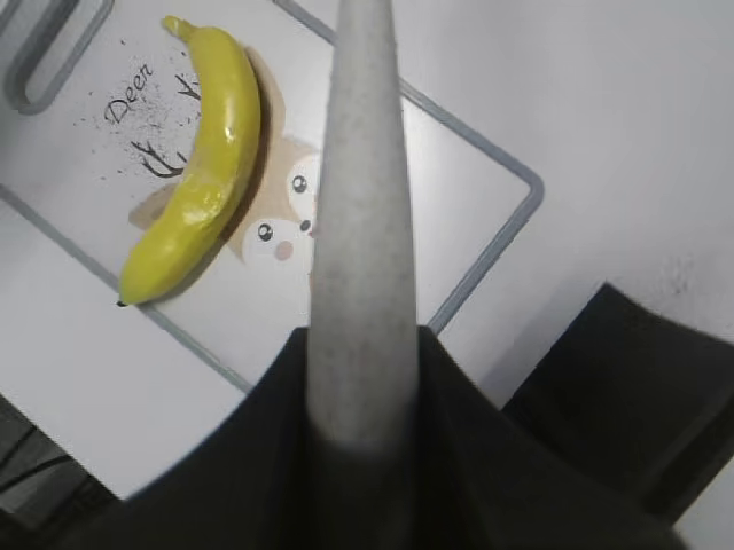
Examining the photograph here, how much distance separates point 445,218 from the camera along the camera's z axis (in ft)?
1.124

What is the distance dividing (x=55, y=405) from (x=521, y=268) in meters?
0.334

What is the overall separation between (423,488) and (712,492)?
0.323 metres

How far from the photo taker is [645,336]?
30.2cm

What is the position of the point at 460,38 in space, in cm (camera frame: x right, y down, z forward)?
(5.4, -12.8, 33.6)

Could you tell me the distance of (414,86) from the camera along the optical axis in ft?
1.124

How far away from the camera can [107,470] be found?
0.398m

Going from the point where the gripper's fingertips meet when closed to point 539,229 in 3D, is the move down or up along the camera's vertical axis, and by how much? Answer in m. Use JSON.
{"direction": "up", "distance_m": 0.040}

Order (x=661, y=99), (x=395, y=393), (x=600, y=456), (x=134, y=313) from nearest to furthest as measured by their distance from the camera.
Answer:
(x=395, y=393), (x=600, y=456), (x=661, y=99), (x=134, y=313)

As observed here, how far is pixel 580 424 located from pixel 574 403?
17 millimetres

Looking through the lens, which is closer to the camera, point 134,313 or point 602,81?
point 602,81

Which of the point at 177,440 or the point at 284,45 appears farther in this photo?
the point at 177,440

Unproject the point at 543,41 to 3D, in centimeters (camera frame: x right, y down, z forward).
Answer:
(10.1, -12.3, 32.9)

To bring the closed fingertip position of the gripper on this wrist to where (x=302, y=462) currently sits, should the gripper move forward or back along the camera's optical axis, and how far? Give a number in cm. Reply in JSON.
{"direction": "back", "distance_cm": 3.8}

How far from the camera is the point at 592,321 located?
1.091 feet

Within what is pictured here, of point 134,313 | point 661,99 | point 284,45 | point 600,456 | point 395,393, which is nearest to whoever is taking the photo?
point 395,393

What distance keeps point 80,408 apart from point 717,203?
428mm

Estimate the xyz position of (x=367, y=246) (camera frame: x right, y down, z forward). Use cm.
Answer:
(0.0, -0.1, 7.8)

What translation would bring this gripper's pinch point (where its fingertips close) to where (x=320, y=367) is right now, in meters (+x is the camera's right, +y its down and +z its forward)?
(-0.006, -0.009, -0.039)

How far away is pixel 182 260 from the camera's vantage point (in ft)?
1.149

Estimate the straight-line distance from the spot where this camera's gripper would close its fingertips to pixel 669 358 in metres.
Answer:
0.205

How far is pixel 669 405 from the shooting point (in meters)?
0.241

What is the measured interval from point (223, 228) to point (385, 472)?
0.999ft

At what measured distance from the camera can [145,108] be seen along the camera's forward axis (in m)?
0.373

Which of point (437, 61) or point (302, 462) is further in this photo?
point (437, 61)

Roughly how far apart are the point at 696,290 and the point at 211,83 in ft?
0.998

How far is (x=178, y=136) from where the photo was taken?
36.9cm
